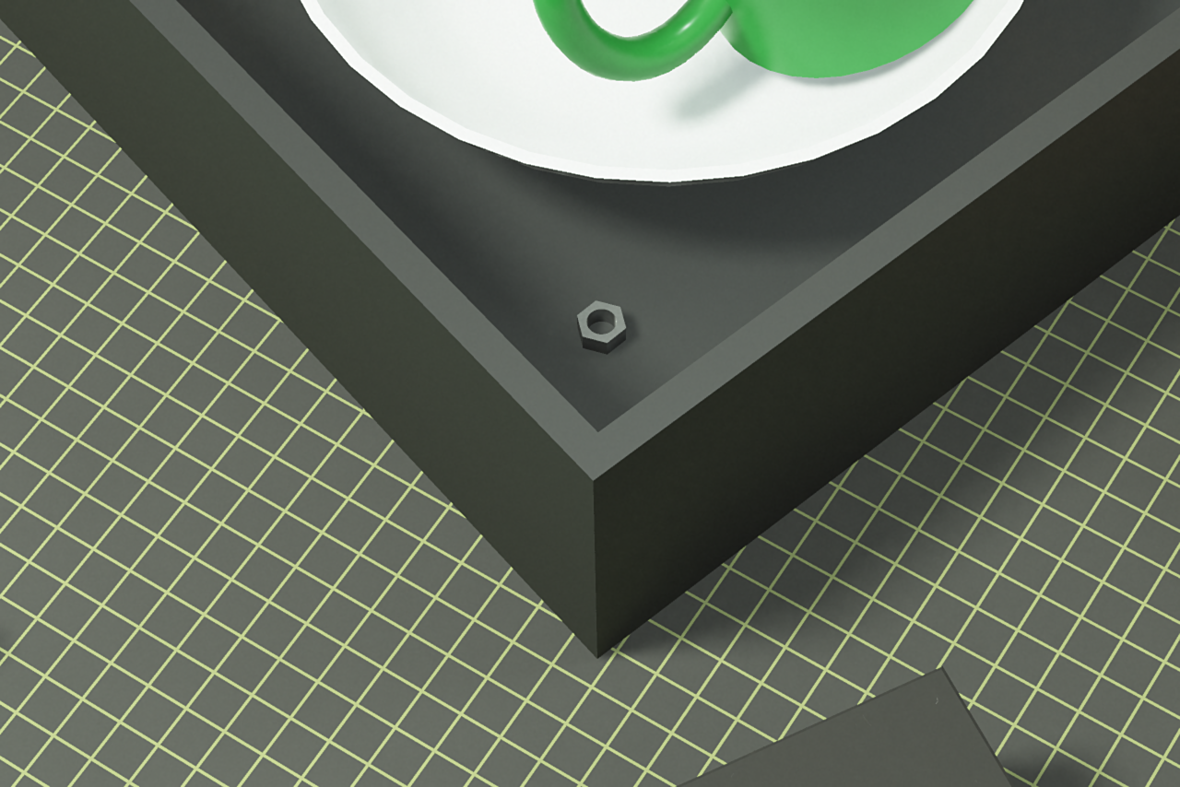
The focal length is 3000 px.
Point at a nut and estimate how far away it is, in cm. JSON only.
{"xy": [601, 315], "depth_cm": 65.3}
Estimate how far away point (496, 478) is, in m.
0.600
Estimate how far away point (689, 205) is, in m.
0.670
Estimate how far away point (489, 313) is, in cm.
65.6
